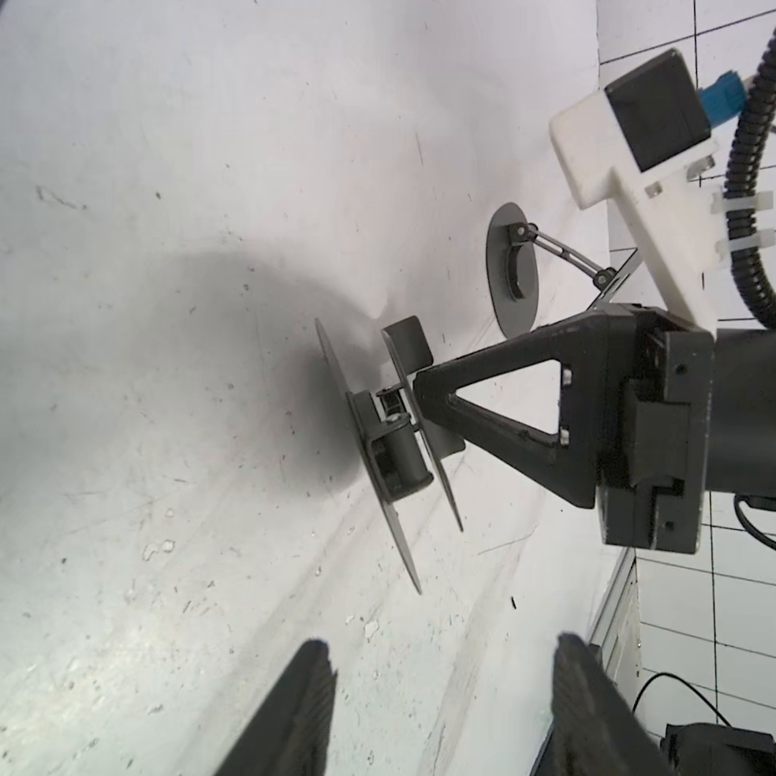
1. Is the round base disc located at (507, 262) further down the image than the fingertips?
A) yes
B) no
B) no
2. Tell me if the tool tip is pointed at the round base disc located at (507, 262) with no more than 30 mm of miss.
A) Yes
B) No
B) No
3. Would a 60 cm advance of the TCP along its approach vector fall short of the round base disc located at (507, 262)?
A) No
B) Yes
A) No
